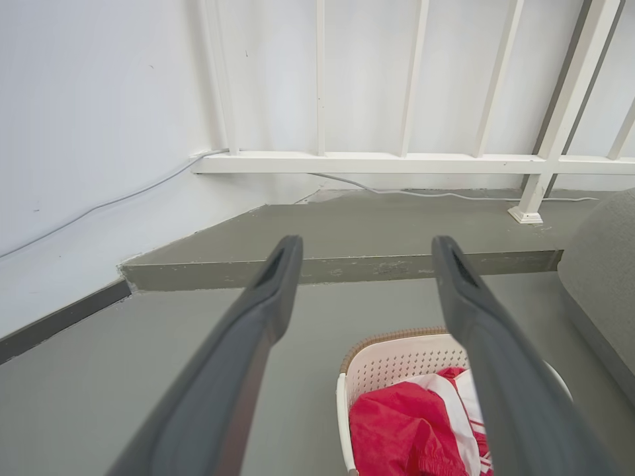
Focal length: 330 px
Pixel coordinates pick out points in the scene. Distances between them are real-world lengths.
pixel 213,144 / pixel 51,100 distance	28.9 cm.
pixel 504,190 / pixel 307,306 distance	76.1 cm.
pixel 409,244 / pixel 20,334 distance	80.2 cm.
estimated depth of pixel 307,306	72.5 cm.
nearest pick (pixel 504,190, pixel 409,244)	Pixel 409,244.
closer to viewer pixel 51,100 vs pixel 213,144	Pixel 51,100.
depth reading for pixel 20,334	64.3 cm.
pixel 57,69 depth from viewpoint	51.2 cm.
